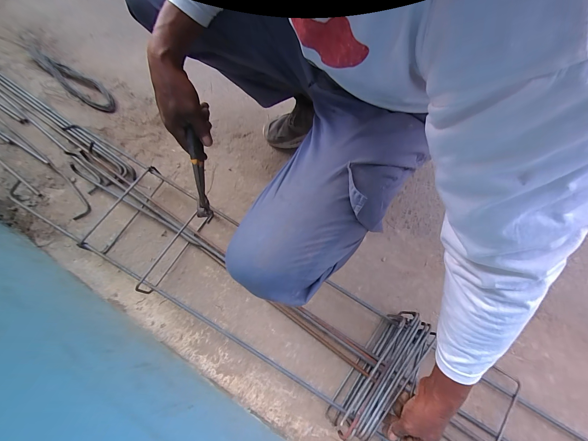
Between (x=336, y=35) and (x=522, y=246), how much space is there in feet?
0.86

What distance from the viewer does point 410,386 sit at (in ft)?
1.61

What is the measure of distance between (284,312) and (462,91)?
0.55 metres

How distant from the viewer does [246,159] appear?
75.9 centimetres

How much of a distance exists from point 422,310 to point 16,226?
39.51 inches

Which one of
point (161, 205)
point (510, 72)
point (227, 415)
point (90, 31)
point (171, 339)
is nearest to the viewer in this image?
point (510, 72)

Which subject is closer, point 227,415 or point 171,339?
point 227,415

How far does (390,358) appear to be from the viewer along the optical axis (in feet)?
1.70

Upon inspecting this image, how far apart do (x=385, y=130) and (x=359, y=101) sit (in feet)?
0.22

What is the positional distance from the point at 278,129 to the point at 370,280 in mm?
476

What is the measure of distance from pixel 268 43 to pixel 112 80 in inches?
27.43

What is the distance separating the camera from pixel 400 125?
1.281 feet

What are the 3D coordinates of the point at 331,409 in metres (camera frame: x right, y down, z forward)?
(0.078, 0.393, 0.540)

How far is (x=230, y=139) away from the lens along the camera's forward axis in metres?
0.78

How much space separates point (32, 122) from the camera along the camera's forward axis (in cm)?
77.2

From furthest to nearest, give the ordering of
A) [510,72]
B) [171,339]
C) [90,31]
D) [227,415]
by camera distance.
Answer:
[90,31] → [171,339] → [227,415] → [510,72]

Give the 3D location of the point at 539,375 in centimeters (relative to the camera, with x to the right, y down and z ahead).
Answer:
(52.8, 33.3, 55.6)

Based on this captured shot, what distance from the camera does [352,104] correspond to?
1.361 feet

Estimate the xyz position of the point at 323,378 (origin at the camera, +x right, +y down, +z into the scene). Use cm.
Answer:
(6.4, 34.2, 56.2)

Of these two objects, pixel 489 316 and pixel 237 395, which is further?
pixel 237 395

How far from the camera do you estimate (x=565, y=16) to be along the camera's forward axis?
0.12 m

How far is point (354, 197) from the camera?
33.9cm

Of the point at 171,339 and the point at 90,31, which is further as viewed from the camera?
the point at 90,31
